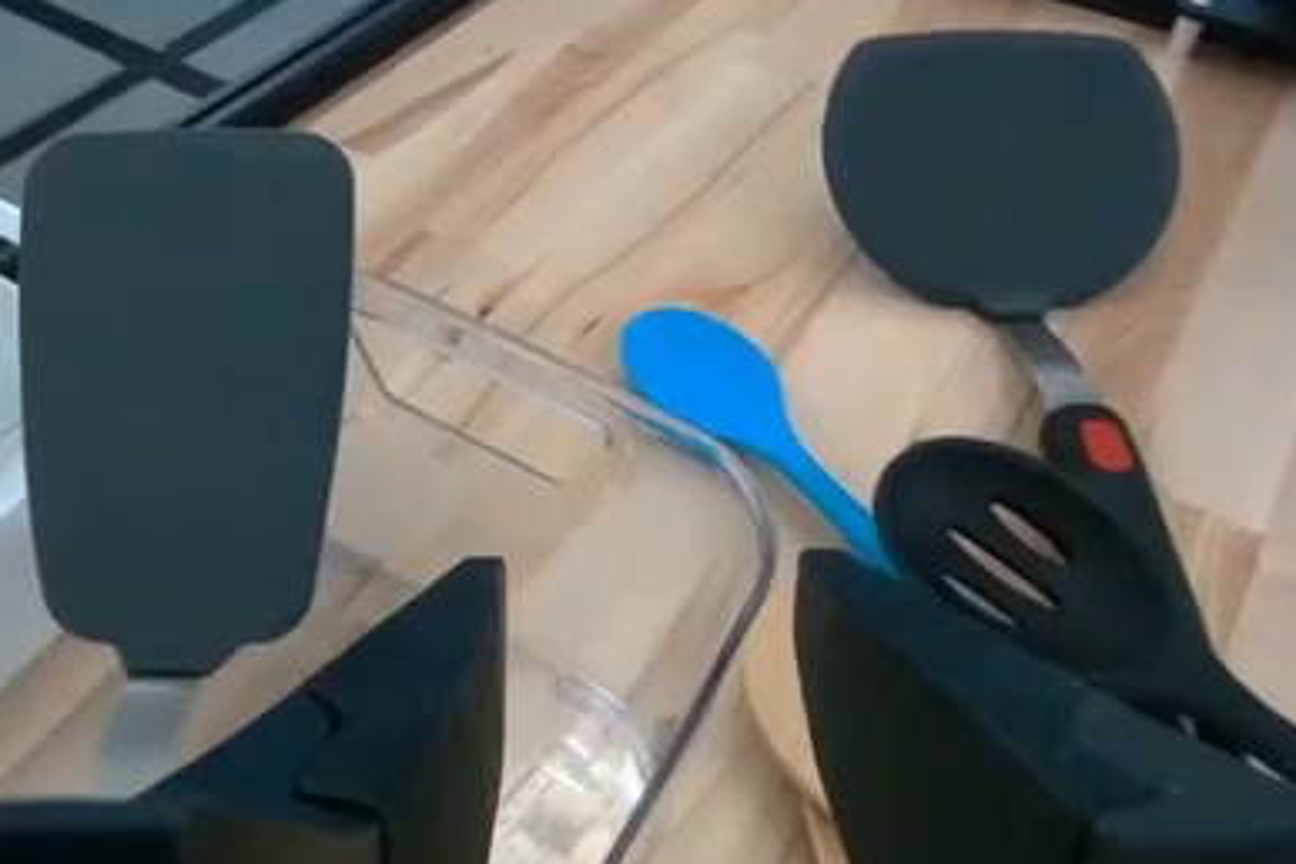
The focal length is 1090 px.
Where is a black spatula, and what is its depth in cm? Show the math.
Position in the image: (189, 226)
Edges: (187, 132), (187, 688)
Size in pixels = 688 - 132 = 556 px
Real size ~ 12.6 cm
Depth = focal length * real size / size in pixels = 1090 * 12.6 / 556 = 24.7 cm
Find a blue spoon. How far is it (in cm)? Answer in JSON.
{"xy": [701, 370], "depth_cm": 35.7}
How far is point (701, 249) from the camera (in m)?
0.42
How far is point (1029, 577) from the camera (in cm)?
28.5
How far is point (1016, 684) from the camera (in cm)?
7.5
